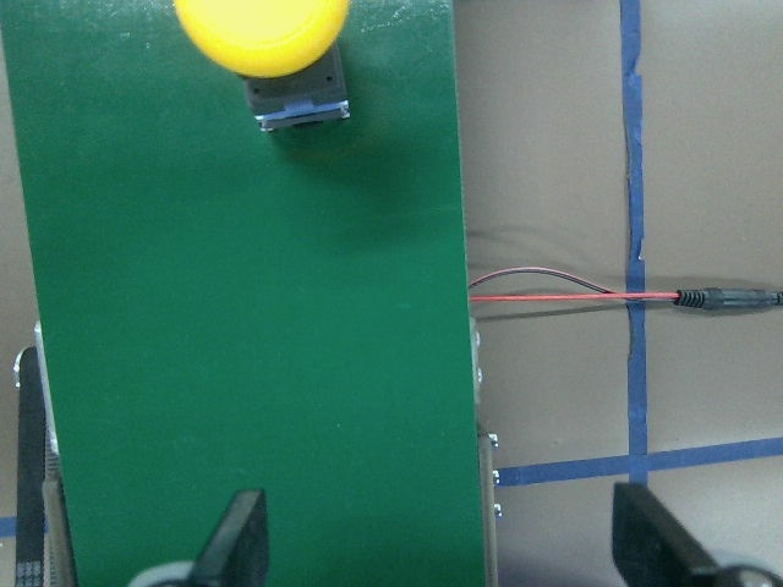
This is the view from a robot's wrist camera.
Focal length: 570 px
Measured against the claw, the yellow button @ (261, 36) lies left.
